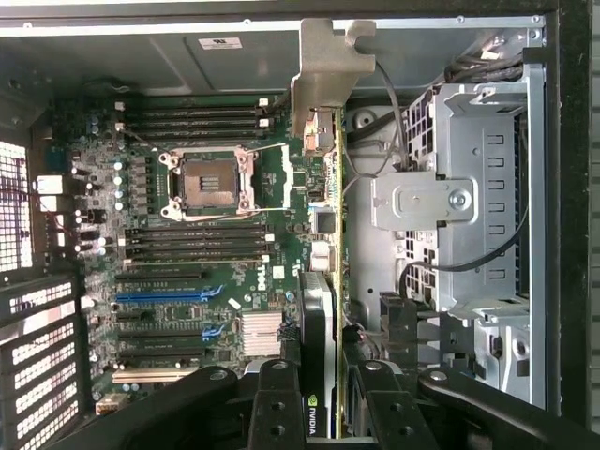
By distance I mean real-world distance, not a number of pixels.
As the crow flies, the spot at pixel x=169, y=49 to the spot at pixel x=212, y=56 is 1.3 inches.
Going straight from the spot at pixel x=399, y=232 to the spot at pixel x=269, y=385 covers 13.3 inches.
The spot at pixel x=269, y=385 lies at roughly 3.8 inches from the camera.
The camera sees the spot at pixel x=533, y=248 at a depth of 9.7 inches.
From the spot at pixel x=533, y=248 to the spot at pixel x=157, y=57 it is 12.5 inches.
